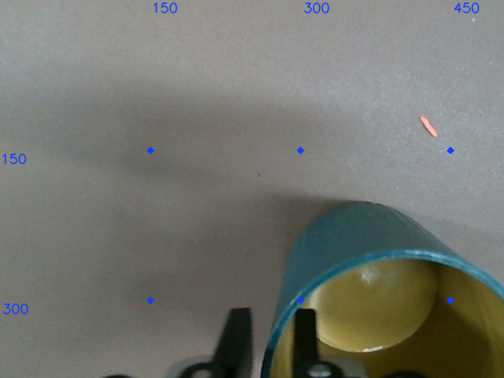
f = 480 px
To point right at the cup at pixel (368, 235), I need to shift 1.3in to the right and 1.5in up.
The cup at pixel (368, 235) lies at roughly 6.1in from the camera.
